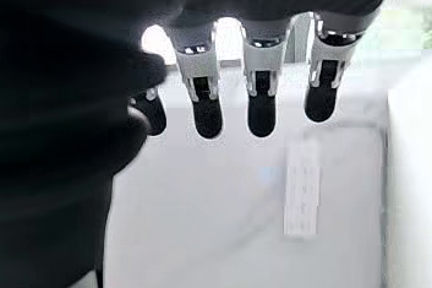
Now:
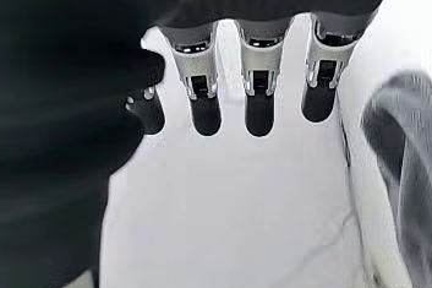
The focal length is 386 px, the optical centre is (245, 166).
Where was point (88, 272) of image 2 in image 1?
on the gripper
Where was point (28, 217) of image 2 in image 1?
on the gripper
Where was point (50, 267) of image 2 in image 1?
on the gripper
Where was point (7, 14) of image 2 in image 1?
on the gripper
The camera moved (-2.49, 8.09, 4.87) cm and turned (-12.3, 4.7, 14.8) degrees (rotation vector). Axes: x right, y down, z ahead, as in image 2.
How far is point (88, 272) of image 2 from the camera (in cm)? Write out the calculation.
Match in image 1: it moves with the camera, so can't triangulate
Estimated depth ≈ 7.4 cm
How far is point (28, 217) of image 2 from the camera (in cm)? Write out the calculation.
Match in image 1: it moves with the camera, so can't triangulate
Estimated depth ≈ 5.7 cm
